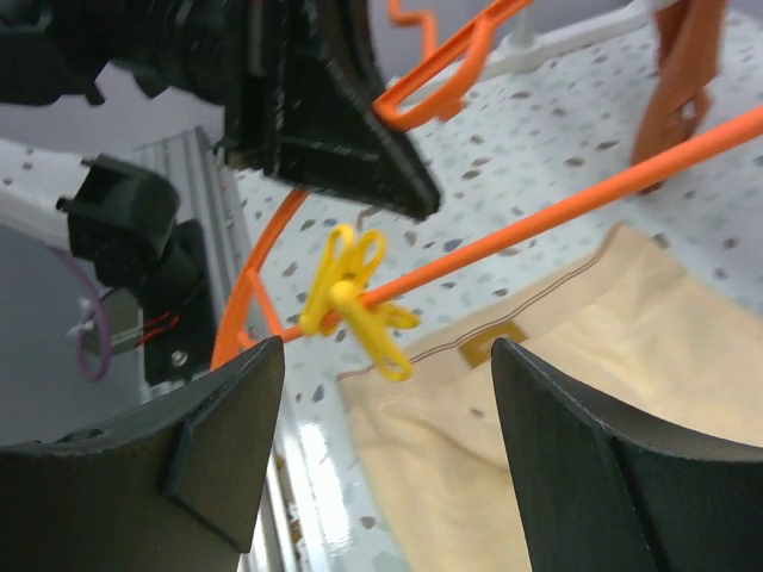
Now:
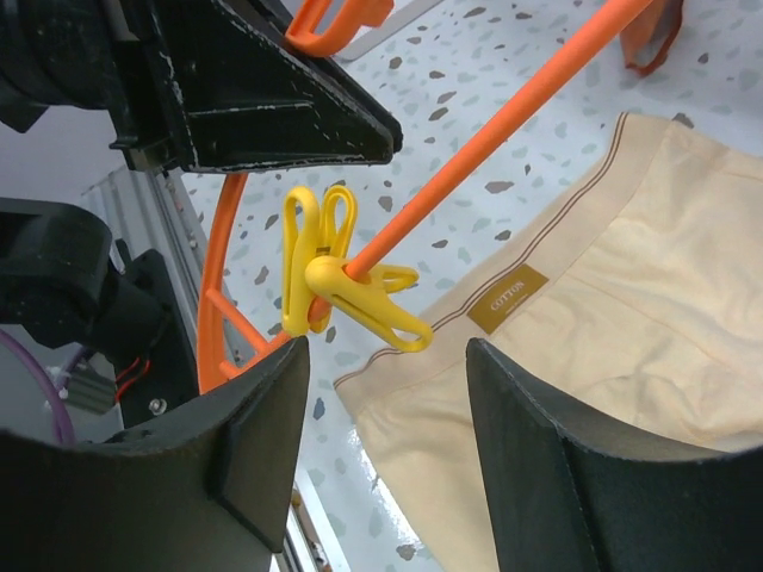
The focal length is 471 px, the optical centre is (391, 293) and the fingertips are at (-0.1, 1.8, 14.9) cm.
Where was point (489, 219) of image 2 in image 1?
[493, 276]
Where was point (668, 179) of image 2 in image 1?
[638, 284]
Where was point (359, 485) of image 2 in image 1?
[340, 462]
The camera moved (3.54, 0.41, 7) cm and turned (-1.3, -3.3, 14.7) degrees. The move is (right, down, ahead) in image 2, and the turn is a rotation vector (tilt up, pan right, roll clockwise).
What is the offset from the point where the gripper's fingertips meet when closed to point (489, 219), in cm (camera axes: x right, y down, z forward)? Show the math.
Match in image 1: (493, 276)
Lens distortion: small
Corrected for the turn = (493, 276) rotated by (1.3, 3.3, -14.7) degrees = (512, 236)
Shift in x = 512 - 489 = 23 px
Pixels from centre = 512 - 391 = 121 px
Depth = (focal length * move right - pixels from centre * move ahead) / shift = (471 * 3.54 - 121 * 7) / 23 = (1667.34 - 847) / 23 = 820.34 / 23 = 35.7 cm
Right of the camera = (x - centre x) * depth / focal length = (489 - 391) * 35.7 / 471 = 7.4 cm
Down from the camera = (y - centre y) * depth / focal length = (219 - 293) * 35.7 / 471 = -5.6 cm
Offset = (right, down, depth) - fingertips = (7.4, -5.6, 35.7) - (-0.1, 1.8, 14.9) = (7.5, -7.4, 20.8) cm
Is that point where the fingertips would close? no
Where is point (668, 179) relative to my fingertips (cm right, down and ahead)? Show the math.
Match in image 1: (638, 284)
Lens distortion: small
Corrected for the turn = (638, 284) rotated by (1.3, 3.3, -14.7) degrees = (662, 205)
Shift in y = 205 - 179 = 26 px
Pixels from centre = 205 - 293 = -88 px
Depth = (focal length * move down - pixels from centre * move ahead) / shift = (471 * 0.41 - (-88) * 7) / 26 = (193.11 - (-616)) / 26 = 809.11 / 26 = 31.1 cm
Right of the camera ≈ 18.6 cm
Down from the camera ≈ -7.6 cm
Offset = (right, down, depth) - fingertips = (18.6, -7.6, 31.1) - (-0.1, 1.8, 14.9) = (18.7, -9.4, 16.2) cm
Is that point where the fingertips would close? no
